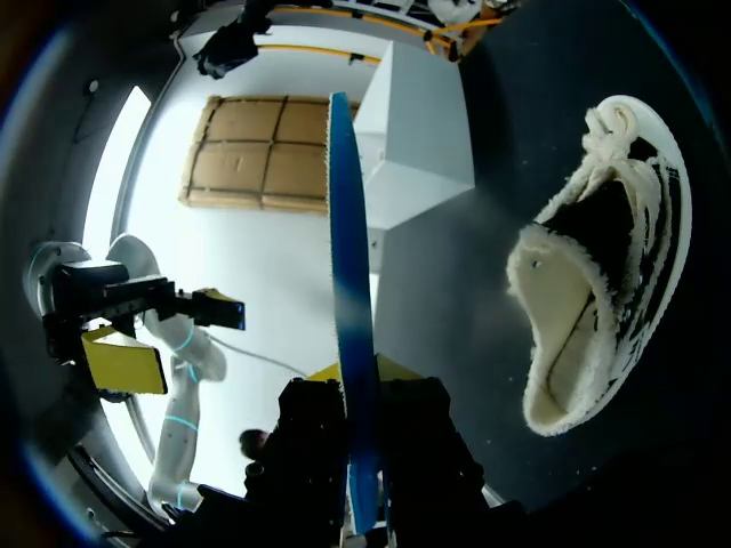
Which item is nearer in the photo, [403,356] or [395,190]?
[395,190]

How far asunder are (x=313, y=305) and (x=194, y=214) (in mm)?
999

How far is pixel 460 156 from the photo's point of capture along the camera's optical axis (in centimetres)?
30.8

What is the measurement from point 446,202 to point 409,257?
0.161 meters

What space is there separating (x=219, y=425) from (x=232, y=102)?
2.272 m

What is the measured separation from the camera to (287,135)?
126.7 centimetres

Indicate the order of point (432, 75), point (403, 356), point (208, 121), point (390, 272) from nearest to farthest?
point (432, 75)
point (403, 356)
point (390, 272)
point (208, 121)

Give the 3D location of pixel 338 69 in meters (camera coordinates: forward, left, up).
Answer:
(1.275, 0.198, 1.439)

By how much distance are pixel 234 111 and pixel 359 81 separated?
2.966 ft

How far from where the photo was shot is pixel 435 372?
14.23 inches

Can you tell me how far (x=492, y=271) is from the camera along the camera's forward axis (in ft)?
0.883

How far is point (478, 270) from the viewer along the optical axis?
0.298m

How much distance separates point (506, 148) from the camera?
24.3cm

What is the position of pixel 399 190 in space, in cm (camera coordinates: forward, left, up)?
(37.2, -5.2, 12.9)

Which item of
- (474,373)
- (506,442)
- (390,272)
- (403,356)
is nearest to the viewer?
(506,442)

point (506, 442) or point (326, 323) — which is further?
point (326, 323)

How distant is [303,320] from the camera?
142.9cm

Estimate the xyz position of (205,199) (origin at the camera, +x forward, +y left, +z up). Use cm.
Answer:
(118.0, 97.1, 43.1)

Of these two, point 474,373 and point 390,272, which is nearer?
point 474,373

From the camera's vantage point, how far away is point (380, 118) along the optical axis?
1.792 ft

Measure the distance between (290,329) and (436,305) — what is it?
1.211m

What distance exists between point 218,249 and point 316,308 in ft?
2.387

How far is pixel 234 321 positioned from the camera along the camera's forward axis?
0.479 ft
